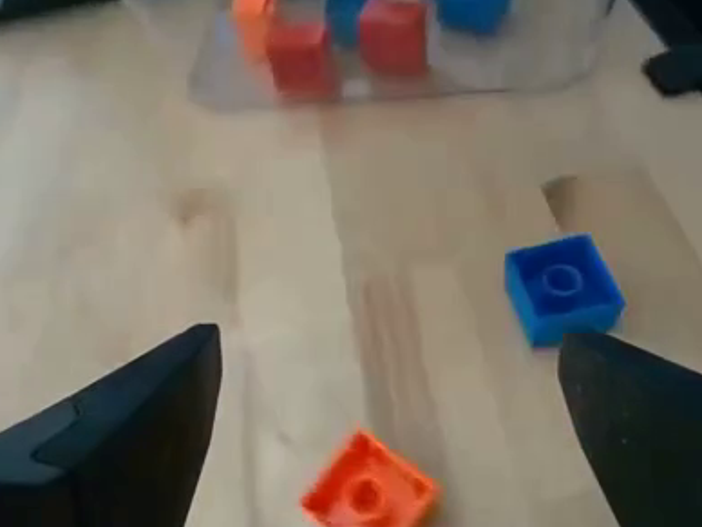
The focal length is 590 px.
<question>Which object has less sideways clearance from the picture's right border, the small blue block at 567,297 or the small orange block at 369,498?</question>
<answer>the small blue block</answer>
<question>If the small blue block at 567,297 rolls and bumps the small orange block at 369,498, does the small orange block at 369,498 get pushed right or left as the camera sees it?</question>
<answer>left</answer>
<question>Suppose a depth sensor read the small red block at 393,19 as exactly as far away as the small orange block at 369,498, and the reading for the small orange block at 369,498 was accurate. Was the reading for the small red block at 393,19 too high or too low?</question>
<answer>too low</answer>
